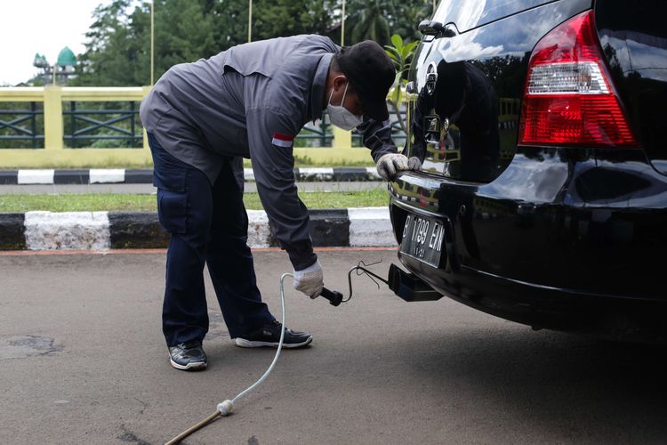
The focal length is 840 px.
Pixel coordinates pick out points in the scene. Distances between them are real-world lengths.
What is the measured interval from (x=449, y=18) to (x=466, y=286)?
95 cm

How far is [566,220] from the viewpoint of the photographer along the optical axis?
2.16 metres

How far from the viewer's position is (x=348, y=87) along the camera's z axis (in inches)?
109

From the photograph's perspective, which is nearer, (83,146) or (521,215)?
(521,215)

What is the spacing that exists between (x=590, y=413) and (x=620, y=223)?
2.48ft

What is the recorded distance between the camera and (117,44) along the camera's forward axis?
5488 centimetres

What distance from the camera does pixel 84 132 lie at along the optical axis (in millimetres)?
12742

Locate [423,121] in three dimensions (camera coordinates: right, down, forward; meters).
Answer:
(0.31, -0.35, 2.88)

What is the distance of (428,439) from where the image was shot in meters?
2.41

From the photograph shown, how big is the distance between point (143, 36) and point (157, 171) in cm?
5377

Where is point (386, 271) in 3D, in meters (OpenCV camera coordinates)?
(0.30, 0.27, 4.79)

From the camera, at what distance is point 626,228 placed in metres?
2.11

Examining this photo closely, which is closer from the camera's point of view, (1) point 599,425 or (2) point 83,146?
(1) point 599,425

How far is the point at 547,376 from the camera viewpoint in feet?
9.66

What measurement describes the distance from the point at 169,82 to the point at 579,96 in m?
1.52

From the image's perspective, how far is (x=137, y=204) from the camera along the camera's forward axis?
19.4 feet

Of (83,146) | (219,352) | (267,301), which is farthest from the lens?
(83,146)

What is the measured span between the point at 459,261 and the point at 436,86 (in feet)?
2.03

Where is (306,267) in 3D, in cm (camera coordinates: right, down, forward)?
(-9, 15, 281)

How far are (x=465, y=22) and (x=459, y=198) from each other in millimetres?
618

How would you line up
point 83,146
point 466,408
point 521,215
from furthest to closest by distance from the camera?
1. point 83,146
2. point 466,408
3. point 521,215

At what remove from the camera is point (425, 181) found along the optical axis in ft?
8.91

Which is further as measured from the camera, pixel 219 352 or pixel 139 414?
pixel 219 352
